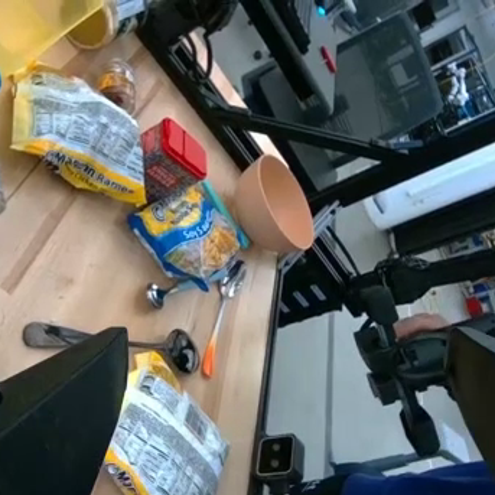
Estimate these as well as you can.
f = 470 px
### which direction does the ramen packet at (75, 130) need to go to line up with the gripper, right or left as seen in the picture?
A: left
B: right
B: right

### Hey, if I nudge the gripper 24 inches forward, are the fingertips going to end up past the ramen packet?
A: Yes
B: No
A: Yes

